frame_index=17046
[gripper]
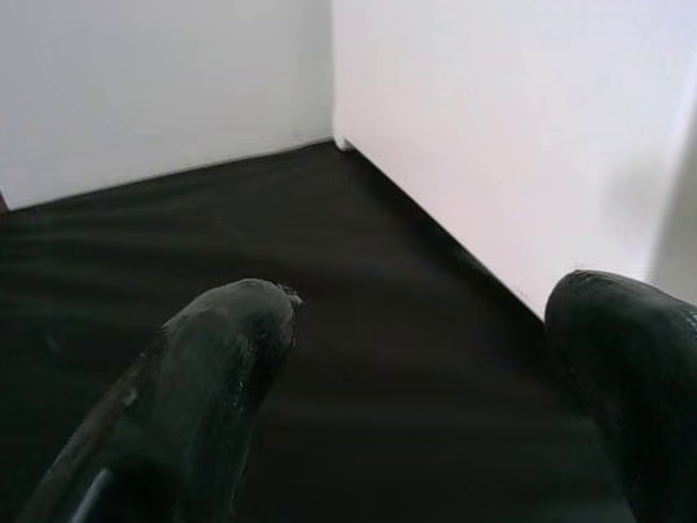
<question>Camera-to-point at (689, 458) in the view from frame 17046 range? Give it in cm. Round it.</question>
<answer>The point at (689, 458) in the view from frame 17046 sits about 6 centimetres away.</answer>
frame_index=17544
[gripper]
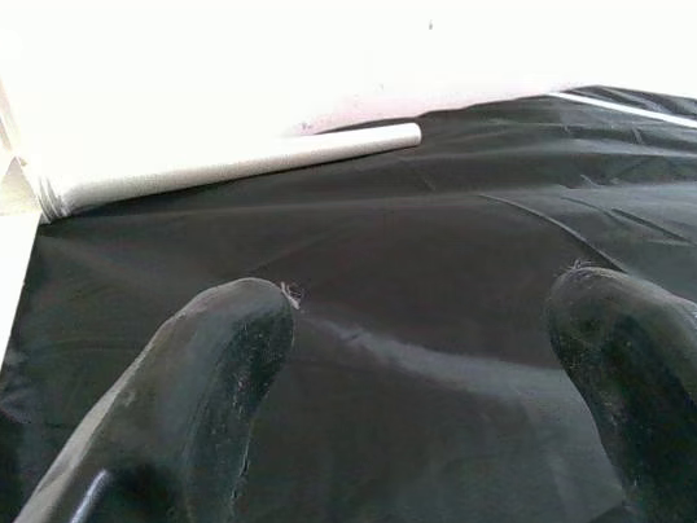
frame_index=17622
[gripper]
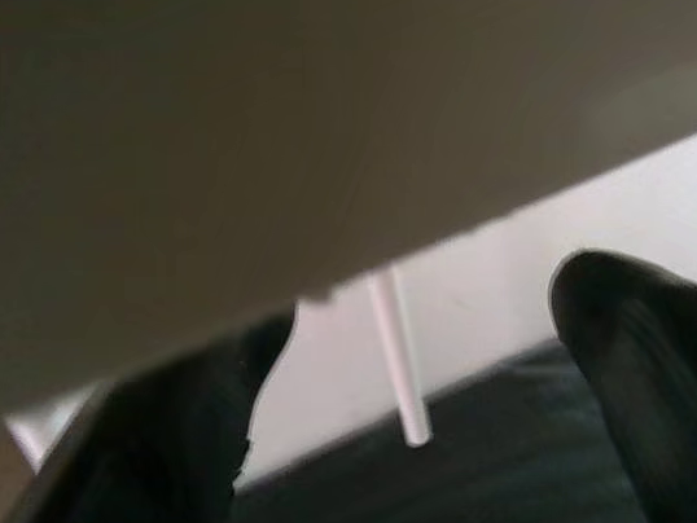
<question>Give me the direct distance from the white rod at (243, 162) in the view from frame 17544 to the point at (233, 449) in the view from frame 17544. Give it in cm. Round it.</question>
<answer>Around 50 centimetres.</answer>
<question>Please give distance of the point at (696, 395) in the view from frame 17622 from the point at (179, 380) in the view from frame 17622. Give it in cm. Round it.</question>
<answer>It's about 6 centimetres.</answer>
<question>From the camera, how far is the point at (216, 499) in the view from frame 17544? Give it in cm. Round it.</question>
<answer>It's roughly 7 centimetres from the lens.</answer>
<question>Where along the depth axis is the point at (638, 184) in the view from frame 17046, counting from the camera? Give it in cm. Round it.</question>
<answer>The point at (638, 184) in the view from frame 17046 sits about 24 centimetres away.</answer>
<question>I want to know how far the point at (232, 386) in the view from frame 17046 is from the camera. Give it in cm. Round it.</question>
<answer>I'd say 7 centimetres.</answer>
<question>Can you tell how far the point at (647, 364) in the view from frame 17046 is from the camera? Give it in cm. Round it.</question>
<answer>Approximately 7 centimetres.</answer>
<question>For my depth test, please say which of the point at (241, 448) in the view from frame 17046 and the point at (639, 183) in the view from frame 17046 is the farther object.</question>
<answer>I'd go with the point at (639, 183) in the view from frame 17046.</answer>
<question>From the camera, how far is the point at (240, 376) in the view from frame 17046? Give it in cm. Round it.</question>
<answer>Approximately 7 centimetres.</answer>
